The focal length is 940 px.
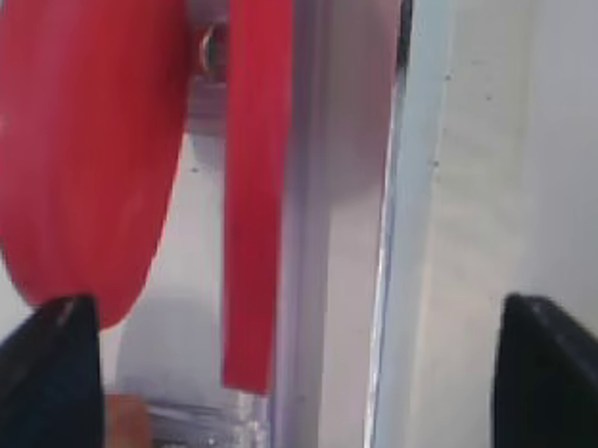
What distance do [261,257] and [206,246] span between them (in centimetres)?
9.9

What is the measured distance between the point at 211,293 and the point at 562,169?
8.9cm

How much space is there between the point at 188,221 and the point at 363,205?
4.2cm

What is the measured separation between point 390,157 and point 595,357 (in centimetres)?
11.1

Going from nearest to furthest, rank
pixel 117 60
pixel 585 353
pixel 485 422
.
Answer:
1. pixel 585 353
2. pixel 117 60
3. pixel 485 422

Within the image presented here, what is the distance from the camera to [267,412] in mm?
245

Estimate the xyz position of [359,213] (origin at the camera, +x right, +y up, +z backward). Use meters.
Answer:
(0.014, 0.002, -0.216)

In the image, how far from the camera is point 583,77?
195 millimetres

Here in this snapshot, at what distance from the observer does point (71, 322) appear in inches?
4.21

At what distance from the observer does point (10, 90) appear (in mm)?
121

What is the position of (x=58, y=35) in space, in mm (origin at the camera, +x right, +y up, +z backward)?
(-32, 25, -125)

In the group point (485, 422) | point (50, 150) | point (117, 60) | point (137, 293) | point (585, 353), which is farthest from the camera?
point (485, 422)

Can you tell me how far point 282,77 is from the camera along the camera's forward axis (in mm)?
127

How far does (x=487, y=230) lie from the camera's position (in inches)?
8.41

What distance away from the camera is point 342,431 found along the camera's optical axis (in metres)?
0.245

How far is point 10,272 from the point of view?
135mm

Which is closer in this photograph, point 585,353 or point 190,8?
point 585,353

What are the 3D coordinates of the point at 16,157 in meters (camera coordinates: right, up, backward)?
(-0.038, 0.009, -0.124)

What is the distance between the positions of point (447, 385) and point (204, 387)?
6.2cm

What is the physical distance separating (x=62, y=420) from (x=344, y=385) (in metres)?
0.143

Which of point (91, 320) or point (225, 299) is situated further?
point (225, 299)

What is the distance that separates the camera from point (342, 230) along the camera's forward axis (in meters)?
0.219

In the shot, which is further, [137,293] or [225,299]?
[137,293]
